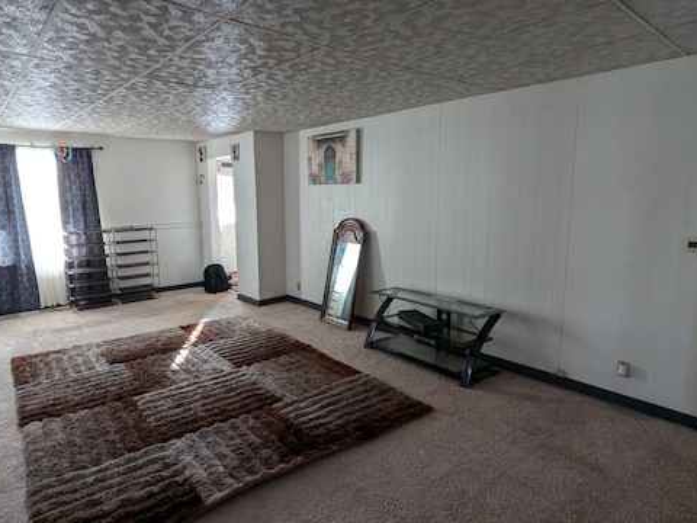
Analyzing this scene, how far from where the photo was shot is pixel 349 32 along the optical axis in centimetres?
205

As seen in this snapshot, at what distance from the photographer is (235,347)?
4089 millimetres

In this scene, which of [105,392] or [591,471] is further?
[105,392]

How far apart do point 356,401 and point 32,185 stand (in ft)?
15.8

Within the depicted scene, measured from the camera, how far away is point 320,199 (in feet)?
17.2

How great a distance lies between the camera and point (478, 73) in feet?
9.31

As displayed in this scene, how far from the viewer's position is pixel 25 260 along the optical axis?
17.1 ft

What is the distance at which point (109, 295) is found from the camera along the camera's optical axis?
5.72 meters

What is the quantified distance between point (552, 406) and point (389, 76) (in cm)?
243

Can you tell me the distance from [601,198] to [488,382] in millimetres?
1528

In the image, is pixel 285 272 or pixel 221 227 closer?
pixel 285 272

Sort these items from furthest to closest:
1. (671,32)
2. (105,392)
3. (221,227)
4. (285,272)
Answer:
(221,227) → (285,272) → (105,392) → (671,32)

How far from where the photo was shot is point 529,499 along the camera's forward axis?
2148mm

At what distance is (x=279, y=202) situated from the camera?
5647mm

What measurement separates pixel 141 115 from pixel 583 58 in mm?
3628

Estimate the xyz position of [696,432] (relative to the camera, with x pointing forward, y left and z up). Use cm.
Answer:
(272, -205, -101)

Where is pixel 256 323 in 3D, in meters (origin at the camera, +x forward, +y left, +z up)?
(4.91, 1.03, -0.68)

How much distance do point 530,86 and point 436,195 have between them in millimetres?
1125

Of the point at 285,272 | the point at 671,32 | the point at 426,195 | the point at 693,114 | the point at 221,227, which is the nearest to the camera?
the point at 671,32

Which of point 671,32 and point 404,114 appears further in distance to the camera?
point 404,114

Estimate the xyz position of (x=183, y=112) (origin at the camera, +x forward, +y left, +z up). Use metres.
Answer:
(3.98, 1.49, 1.34)

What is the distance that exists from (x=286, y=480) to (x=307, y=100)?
274 centimetres

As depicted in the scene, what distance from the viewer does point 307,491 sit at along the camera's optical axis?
86.5 inches
